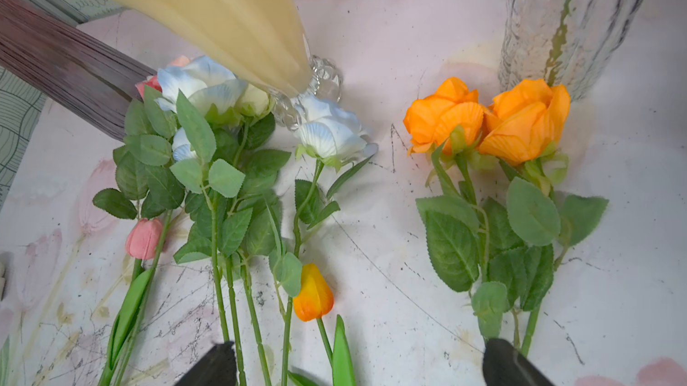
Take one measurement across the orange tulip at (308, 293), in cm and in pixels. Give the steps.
True size ≈ 3.4 cm
Endpoints: (293, 303), (327, 283)
Apparent size = √((327 - 293)² + (303 - 283)²) = 39 px
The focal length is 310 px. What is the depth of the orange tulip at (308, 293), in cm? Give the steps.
Distance from the camera = focal length × true size / apparent size = 310 × 3.4 / 39 = 27.0 cm
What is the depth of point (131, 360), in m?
0.339
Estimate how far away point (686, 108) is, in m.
0.238
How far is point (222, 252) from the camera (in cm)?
29.7
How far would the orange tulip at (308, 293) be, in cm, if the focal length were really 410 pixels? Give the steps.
Distance from the camera = focal length × true size / apparent size = 410 × 3.4 / 39 = 35.7 cm
